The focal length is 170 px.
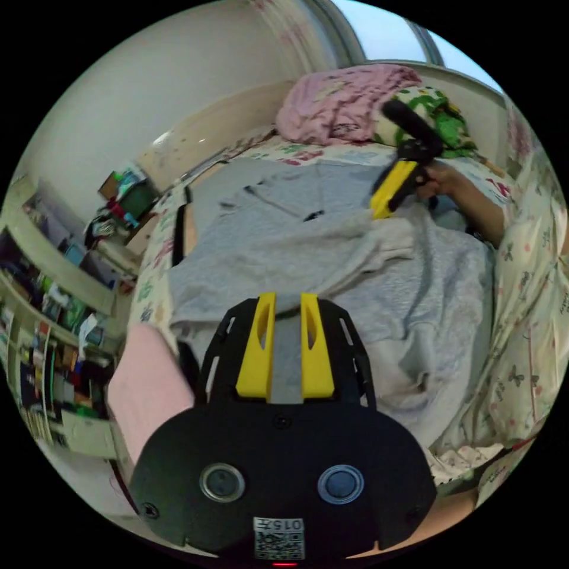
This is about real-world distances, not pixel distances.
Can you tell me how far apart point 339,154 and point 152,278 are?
3.372 feet

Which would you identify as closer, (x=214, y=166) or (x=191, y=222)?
(x=191, y=222)

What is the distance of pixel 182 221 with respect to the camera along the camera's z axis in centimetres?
73.8

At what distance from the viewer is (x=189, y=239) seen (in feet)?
1.986

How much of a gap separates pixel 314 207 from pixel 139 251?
2162 mm

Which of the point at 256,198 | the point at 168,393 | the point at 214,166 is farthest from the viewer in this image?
the point at 214,166

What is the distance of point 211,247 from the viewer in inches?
18.83

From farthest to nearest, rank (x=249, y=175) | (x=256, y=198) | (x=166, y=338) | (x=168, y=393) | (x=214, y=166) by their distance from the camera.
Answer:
1. (x=214, y=166)
2. (x=249, y=175)
3. (x=256, y=198)
4. (x=166, y=338)
5. (x=168, y=393)

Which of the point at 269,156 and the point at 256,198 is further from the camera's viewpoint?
the point at 269,156

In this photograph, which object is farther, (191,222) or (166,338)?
(191,222)

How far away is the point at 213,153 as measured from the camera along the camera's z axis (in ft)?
5.234

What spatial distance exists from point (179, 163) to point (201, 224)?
6.239 feet

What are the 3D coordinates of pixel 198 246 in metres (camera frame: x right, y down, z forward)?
(-0.298, -0.148, 0.509)

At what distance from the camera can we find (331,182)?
445mm

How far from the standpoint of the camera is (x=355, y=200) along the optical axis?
14.83 inches

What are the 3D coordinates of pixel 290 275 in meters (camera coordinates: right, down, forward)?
(0.009, -0.030, 0.325)

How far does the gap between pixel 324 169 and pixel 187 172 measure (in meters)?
2.064

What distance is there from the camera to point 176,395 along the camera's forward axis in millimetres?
266

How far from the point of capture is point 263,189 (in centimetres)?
55.0

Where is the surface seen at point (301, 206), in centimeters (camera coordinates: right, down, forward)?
(4.5, -23.8, 43.9)

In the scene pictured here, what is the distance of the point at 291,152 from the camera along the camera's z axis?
797 mm

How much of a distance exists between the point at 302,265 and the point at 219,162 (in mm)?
1770

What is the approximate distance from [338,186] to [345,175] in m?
0.082
